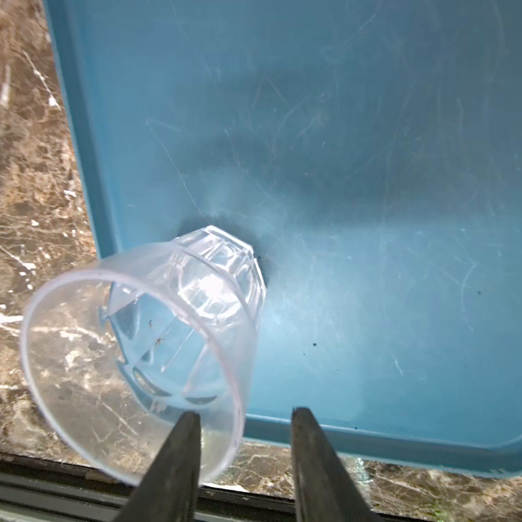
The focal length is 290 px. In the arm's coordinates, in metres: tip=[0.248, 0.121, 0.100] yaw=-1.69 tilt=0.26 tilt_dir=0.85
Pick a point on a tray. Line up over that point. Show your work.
Tray: at (416, 180)
Going straight down, the gripper lands at: (250, 411)
Gap right in the picture ≈ 0.063 m
Gap up in the picture ≈ 0.068 m
Picture right, in the arm's axes = (cos(yaw), sin(yaw)) = (cos(-1.69), sin(-1.69)) = (-0.119, -0.993)
Picture up, in the arm's axes = (-sin(yaw), cos(yaw)) = (0.993, -0.119)
Move = gap right * picture right + gap up * picture up = 0.063 * (-0.119, -0.993) + 0.068 * (0.993, -0.119) = (0.060, -0.071) m
Goal = tip + move = (0.248, 0.121) + (0.060, -0.071) = (0.308, 0.050) m
Distance to move = sqrt(0.060^2 + (-0.071)^2) = 0.093 m
Lined up already (within 0.02 m)? 0.093 >= 0.02, so no
